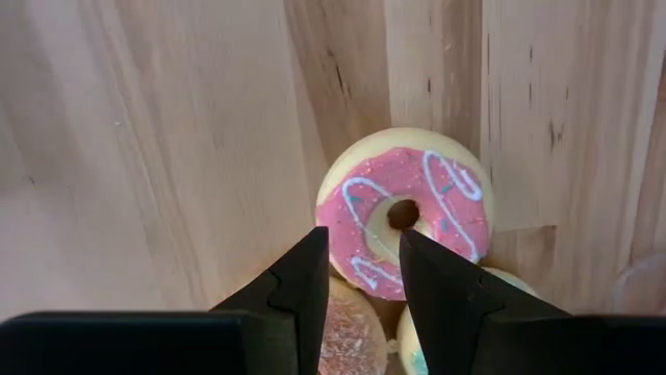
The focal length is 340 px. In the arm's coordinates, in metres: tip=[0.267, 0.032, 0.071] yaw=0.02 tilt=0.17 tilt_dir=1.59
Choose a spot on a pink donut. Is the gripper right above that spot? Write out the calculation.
Pink donut: at (406, 214)
Where the gripper would land: (358, 217)
Offset right in the image ≈ 0.025 m
Offset up in the image ≈ -0.003 m
Image right, in the arm's axes = (cos(yaw), sin(yaw)) = (cos(0.02), sin(0.02)) = (1.000, 0.020)
Image up, in the arm's axes = (-sin(yaw), cos(yaw)) = (-0.020, 1.000)
Move = offset right × image right + offset up × image up = 0.025 × (1.000, 0.020) + (-0.003) × (-0.020, 1.000) = (0.025, -0.003) m
New position = tip + move = (0.267, 0.032) + (0.025, -0.003) = (0.292, 0.029) m
Distance to move = √(0.025² + (-0.003)²) = 0.025 m
Lined up (within 0.02 m)? 0.025 ≥ 0.02, so no
